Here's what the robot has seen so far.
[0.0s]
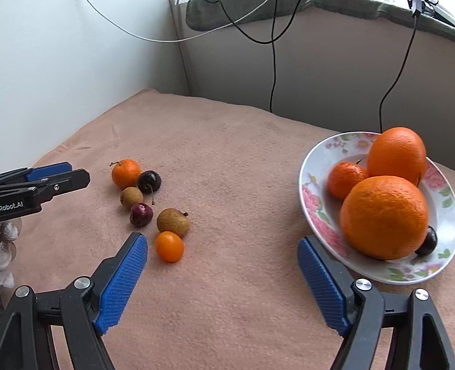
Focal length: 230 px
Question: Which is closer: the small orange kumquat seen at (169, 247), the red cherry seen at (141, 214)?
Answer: small orange kumquat

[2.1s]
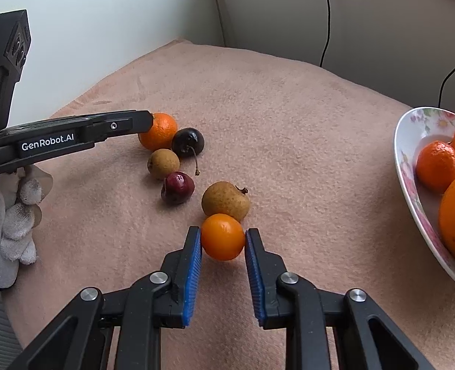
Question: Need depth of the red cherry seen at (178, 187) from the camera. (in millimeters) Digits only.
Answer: 157

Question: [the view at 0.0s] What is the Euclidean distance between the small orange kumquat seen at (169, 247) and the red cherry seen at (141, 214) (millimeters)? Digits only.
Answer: 54

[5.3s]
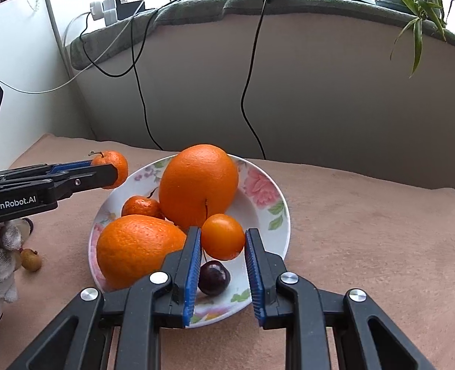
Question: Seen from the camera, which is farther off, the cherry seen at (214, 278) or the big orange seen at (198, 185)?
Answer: big orange

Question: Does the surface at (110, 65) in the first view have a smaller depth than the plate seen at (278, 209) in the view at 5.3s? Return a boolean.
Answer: false

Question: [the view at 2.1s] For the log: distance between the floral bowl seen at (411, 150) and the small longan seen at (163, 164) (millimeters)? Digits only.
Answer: 202

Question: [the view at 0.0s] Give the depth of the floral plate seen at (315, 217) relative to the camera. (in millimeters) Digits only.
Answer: 172

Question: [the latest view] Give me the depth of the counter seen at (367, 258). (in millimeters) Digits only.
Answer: 170

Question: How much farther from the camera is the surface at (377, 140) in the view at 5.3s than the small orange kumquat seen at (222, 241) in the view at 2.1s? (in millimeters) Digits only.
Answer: 213

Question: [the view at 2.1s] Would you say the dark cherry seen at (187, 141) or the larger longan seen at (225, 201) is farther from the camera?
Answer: dark cherry

